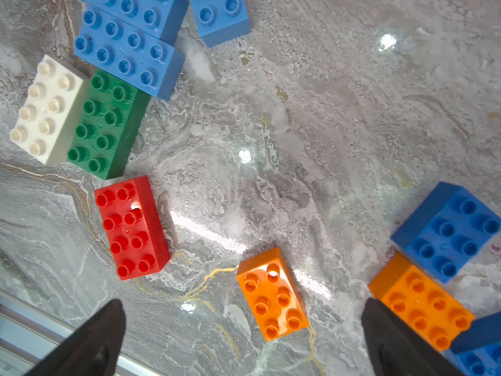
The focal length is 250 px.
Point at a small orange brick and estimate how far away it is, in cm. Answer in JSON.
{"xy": [271, 292], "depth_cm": 16.4}
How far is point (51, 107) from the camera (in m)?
0.167
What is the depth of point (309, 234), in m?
0.177
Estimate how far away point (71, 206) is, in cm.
19.8
